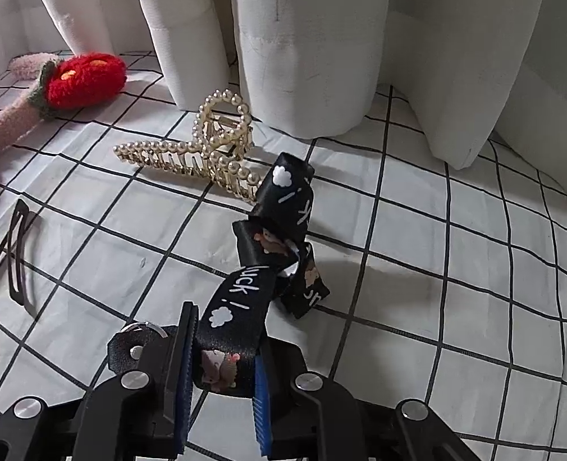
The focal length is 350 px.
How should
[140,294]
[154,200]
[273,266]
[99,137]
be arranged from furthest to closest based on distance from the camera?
[99,137]
[154,200]
[140,294]
[273,266]

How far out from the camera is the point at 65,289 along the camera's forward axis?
148mm

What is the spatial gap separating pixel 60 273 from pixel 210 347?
114mm

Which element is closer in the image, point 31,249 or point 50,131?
point 31,249

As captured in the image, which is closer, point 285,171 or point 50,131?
point 285,171

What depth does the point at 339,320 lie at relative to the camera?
0.154m

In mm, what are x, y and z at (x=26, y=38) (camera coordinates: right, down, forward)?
(-318, -258, 304)

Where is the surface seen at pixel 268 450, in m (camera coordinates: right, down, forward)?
(-0.001, 0.048, 0.064)

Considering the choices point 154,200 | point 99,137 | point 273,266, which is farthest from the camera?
point 99,137

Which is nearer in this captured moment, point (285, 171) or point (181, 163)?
point (285, 171)

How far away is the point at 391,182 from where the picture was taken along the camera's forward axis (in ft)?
0.675

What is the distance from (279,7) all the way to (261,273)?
0.130m

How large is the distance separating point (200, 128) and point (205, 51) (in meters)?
0.070

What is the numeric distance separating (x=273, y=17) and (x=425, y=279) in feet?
0.508

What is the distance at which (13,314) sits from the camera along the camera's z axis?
136mm

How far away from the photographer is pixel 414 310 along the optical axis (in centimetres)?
15.8

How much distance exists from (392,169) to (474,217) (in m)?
0.062

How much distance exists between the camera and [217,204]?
7.34 inches

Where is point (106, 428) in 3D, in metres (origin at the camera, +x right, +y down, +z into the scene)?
(-0.034, 0.040, 0.054)

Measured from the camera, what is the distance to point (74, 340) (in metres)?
0.134

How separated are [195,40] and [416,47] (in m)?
0.161

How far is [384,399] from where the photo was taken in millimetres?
133

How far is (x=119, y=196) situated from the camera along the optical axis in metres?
0.185
